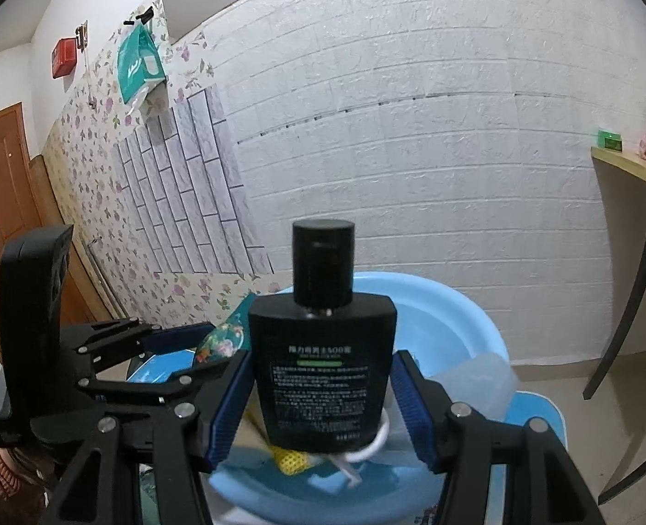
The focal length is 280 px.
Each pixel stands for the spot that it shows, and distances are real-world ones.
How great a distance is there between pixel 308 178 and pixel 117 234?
103.1cm

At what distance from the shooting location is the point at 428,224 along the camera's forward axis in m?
0.613

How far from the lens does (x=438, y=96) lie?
0.469m

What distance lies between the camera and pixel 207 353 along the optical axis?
0.182m

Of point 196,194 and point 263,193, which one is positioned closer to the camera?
point 263,193

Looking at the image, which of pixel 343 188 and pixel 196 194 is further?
pixel 196 194

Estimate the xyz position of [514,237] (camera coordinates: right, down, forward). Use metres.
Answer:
(0.441, -0.065, 0.542)

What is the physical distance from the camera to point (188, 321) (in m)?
1.175

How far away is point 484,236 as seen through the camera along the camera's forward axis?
0.572 meters

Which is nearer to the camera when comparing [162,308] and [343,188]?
[343,188]

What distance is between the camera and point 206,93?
62.0cm

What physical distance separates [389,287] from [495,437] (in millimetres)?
226

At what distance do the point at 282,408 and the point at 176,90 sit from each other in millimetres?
885

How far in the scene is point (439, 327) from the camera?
0.777 feet

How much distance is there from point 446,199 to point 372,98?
0.888 ft

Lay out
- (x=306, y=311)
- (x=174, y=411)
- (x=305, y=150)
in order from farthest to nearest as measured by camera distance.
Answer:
(x=305, y=150), (x=306, y=311), (x=174, y=411)

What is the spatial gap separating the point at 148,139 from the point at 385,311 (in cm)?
99.5

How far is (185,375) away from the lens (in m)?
0.135

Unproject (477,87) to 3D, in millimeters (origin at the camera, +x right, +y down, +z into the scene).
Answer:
(311, -361, 426)

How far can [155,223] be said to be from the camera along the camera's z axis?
93.3cm

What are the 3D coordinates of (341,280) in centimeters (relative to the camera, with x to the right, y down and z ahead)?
(0.7, 0.6, 10.0)

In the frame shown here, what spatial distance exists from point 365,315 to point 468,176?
22.01 inches

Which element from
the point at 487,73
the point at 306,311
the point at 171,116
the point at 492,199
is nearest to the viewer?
the point at 306,311
